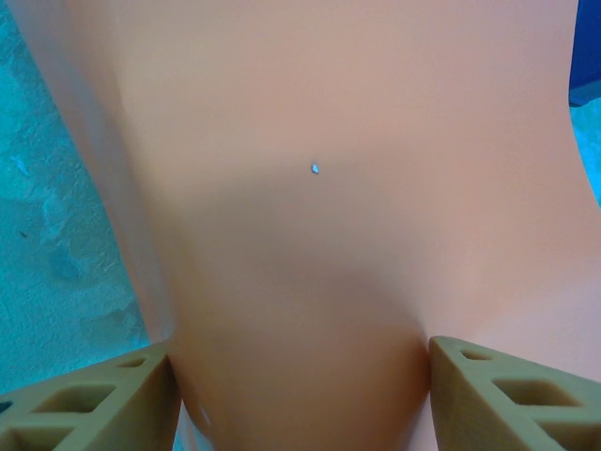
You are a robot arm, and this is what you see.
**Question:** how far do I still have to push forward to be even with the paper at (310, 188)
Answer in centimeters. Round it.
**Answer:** 2

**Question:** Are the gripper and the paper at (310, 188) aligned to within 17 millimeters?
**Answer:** no

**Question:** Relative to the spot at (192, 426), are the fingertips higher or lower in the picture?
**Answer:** higher

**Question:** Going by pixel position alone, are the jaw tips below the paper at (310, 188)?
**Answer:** yes

